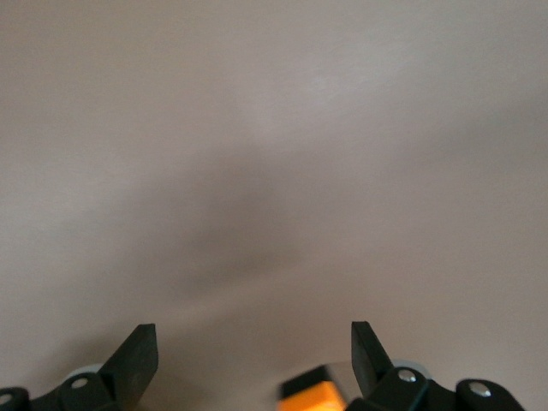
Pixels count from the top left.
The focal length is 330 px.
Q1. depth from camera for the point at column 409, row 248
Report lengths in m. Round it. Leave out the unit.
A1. 0.40

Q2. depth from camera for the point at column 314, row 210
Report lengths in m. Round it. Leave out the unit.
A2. 0.40

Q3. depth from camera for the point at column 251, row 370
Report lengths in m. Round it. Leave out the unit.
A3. 0.45

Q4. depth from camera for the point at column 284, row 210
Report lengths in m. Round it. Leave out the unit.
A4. 0.40

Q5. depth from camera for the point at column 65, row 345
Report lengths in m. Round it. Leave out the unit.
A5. 0.45

